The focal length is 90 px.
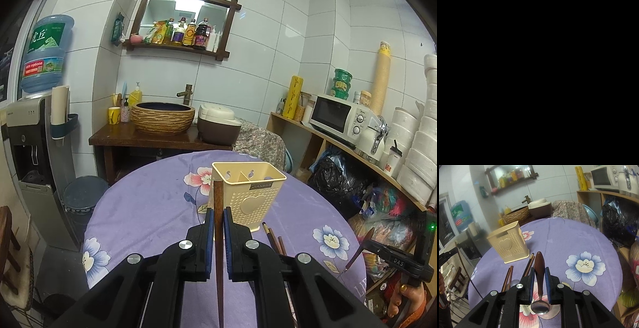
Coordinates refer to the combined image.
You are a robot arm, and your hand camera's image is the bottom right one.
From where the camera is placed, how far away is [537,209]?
772mm

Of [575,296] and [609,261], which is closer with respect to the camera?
[575,296]

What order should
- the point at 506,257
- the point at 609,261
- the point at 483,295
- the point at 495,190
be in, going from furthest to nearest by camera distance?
the point at 495,190
the point at 506,257
the point at 483,295
the point at 609,261

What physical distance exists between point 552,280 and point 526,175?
51.00 inches

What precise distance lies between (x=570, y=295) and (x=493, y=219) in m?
1.320

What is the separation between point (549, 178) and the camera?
0.940 meters

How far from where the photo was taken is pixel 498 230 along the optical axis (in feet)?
1.181

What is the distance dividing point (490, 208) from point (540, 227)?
0.960 metres

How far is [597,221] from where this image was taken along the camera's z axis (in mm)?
909

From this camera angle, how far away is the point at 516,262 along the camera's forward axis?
0.372 metres

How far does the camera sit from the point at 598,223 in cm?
94.3

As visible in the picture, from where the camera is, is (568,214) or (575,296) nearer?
(575,296)

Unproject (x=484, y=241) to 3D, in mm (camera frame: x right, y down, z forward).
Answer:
(-784, -81, 1050)

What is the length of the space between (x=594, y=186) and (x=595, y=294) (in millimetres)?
1062

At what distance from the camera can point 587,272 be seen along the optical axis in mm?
228

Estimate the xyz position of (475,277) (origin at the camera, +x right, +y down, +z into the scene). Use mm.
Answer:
(-368, 175, 362)

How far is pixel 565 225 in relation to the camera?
20.29 inches

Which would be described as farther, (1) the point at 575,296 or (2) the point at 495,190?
(2) the point at 495,190

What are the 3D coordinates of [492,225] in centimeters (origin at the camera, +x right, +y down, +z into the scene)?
(-66.5, -30.0, 105.1)

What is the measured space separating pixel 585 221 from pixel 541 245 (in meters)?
0.690

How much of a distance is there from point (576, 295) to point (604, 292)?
0.181m

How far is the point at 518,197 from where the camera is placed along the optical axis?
113.4 cm

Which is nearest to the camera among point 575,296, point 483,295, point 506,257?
point 575,296
